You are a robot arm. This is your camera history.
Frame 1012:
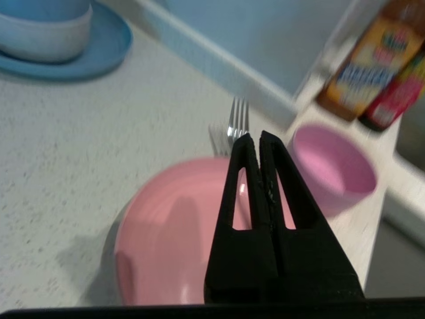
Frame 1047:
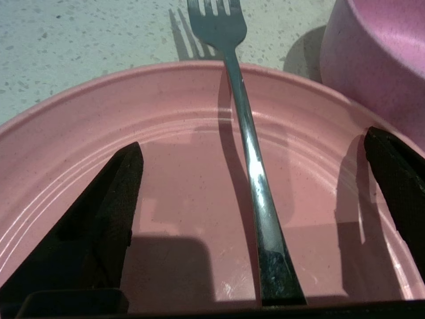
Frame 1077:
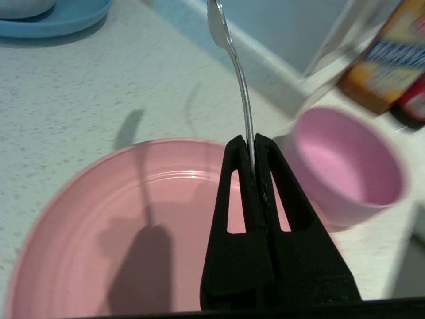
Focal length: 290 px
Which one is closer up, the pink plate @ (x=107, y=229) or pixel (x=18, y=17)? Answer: pink plate @ (x=107, y=229)
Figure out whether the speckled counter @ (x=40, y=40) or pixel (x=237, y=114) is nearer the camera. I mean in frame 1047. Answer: pixel (x=237, y=114)
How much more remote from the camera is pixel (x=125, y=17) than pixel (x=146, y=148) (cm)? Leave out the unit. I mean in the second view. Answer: 5.1
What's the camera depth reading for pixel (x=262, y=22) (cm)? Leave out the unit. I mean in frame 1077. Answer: 32.3
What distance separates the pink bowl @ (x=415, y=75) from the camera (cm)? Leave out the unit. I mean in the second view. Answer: 9.4
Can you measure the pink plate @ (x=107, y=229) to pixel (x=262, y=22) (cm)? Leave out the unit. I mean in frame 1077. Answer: 27.0
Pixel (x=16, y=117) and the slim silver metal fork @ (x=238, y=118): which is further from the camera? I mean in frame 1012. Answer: slim silver metal fork @ (x=238, y=118)
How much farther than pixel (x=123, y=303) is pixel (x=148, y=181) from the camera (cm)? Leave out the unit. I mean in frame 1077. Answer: 5.0
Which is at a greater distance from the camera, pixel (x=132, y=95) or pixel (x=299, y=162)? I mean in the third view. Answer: pixel (x=132, y=95)
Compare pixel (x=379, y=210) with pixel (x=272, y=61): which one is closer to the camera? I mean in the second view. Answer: pixel (x=379, y=210)
